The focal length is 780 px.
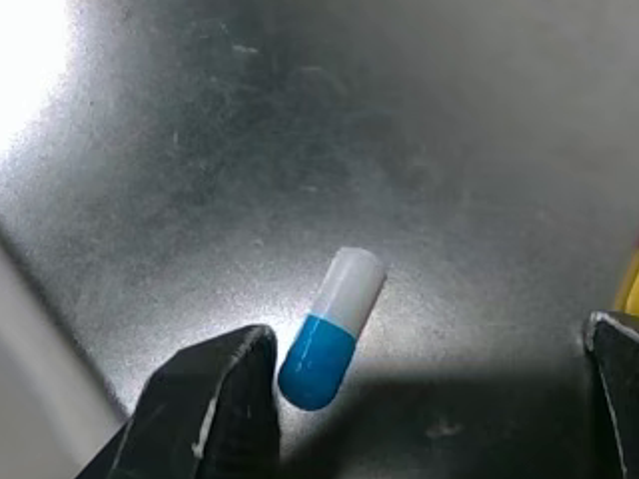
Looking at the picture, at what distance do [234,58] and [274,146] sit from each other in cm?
1.5

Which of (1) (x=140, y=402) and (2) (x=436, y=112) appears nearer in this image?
(1) (x=140, y=402)

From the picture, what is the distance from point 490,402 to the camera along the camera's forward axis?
0.325 ft

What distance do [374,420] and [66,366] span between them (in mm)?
40

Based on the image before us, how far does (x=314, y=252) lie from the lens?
10.6cm

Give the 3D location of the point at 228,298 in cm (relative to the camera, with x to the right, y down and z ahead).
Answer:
(-1.2, 0.8, 10.5)

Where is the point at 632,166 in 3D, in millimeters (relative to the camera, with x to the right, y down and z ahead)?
(44, -10, 108)

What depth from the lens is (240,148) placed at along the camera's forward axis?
0.11 meters

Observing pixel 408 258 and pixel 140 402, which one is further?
pixel 408 258

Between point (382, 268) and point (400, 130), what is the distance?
2.0 centimetres

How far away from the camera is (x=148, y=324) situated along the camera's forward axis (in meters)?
0.10

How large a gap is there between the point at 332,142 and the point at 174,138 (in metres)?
0.02

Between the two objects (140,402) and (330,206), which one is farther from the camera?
(330,206)

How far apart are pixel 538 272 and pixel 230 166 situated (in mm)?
45

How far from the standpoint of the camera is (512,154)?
0.11m

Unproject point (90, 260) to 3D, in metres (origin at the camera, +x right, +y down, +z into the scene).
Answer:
(-0.031, 0.003, 0.107)

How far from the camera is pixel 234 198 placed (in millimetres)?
109

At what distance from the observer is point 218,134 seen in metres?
0.11

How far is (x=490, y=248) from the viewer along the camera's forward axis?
4.14 inches

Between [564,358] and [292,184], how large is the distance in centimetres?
4.4

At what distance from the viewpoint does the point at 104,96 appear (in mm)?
115
